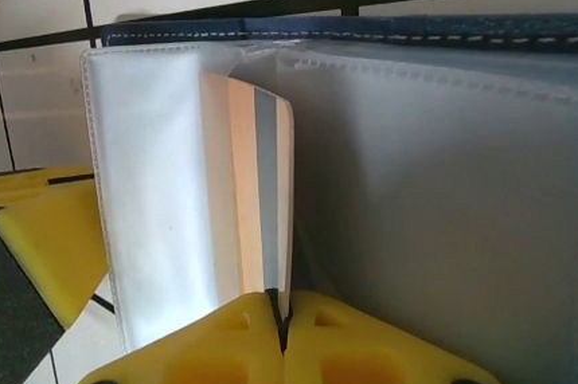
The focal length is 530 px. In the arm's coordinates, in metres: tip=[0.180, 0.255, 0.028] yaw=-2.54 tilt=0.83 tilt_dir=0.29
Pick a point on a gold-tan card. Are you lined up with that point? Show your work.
Gold-tan card: at (253, 192)
Going straight down, the gripper lands at: (327, 299)
Gap right in the image ≈ -0.019 m
Gap up in the image ≈ 0.017 m
Image right, in the arm's axes = (cos(yaw), sin(yaw)) = (cos(-2.54), sin(-2.54)) = (-0.824, -0.566)
Image up, in the arm's axes = (-sin(yaw), cos(yaw)) = (0.566, -0.824)
Move = gap right × image right + gap up × image up = -0.019 × (-0.824, -0.566) + 0.017 × (0.566, -0.824) = (0.025, -0.003) m
Goal = tip + move = (0.180, 0.255) + (0.025, -0.003) = (0.205, 0.252) m
Distance to move = √(0.025² + (-0.003)²) = 0.025 m
Lined up (within 0.02 m)? 0.025 ≥ 0.02, so no
